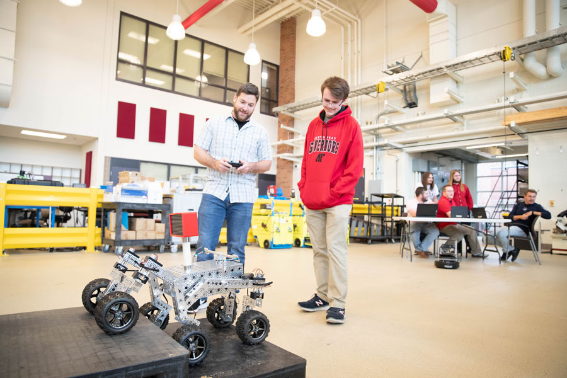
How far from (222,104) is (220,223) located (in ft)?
35.5

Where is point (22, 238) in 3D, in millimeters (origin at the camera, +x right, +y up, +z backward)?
(-3542, -672, -4793)

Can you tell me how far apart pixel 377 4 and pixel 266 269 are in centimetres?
1018

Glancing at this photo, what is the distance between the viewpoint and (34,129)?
8.92 meters

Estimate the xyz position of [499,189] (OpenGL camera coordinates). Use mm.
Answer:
(9622, -42, -15672)

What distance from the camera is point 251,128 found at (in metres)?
2.18

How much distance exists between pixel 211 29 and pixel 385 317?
39.9ft

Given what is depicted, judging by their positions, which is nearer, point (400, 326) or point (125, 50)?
point (400, 326)

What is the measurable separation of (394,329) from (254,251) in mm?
4194

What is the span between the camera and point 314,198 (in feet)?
7.16

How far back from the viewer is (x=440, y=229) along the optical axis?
5613 mm

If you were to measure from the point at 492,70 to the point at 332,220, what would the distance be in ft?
27.0

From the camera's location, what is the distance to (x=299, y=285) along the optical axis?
3.12m

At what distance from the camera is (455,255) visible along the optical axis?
4.46 m

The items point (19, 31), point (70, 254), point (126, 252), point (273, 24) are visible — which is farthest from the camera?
point (273, 24)

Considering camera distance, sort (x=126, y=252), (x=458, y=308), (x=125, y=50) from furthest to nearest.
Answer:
(x=125, y=50), (x=458, y=308), (x=126, y=252)

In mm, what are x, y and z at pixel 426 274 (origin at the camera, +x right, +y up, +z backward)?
(1578, -940, -3881)

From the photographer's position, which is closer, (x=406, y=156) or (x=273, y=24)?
(x=406, y=156)

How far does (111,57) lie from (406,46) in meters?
8.44

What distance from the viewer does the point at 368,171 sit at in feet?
35.7

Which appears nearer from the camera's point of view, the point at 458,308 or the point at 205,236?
the point at 205,236

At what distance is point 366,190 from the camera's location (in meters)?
10.7

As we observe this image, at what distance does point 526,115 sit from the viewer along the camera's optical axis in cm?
724
